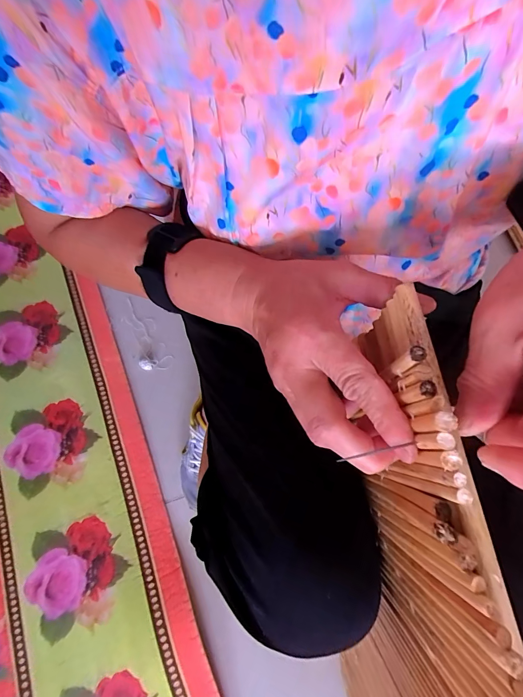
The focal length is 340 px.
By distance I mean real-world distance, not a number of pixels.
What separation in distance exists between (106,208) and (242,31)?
0.570 ft

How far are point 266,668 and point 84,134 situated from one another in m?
0.733

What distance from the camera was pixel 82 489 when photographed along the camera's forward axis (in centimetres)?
60.2

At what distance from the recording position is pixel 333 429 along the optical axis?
0.170m

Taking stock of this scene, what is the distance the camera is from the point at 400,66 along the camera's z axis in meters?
0.153

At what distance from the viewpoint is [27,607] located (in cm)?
53.7

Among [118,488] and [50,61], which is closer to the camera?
[50,61]

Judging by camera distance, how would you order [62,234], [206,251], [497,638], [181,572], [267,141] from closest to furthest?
[497,638], [267,141], [206,251], [62,234], [181,572]

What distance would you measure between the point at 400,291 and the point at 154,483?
59.4cm

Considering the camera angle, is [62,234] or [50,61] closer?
[50,61]

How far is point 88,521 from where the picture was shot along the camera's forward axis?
1.927 feet

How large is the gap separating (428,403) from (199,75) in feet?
0.626

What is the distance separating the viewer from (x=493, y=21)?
0.141 meters

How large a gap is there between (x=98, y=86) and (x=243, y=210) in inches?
4.40

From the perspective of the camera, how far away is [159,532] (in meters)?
0.592

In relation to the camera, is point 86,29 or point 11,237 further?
point 11,237

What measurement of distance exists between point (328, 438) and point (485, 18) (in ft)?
0.637

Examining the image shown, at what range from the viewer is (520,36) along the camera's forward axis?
147mm

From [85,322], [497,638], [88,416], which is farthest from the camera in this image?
[85,322]

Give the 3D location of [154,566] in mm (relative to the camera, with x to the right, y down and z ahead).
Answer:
(-177, 363, 566)

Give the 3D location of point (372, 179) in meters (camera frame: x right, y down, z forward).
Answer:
(0.069, -0.105, 0.211)

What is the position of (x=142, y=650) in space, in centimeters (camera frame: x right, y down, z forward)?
(-18.3, 46.4, 52.2)

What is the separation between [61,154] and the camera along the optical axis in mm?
231
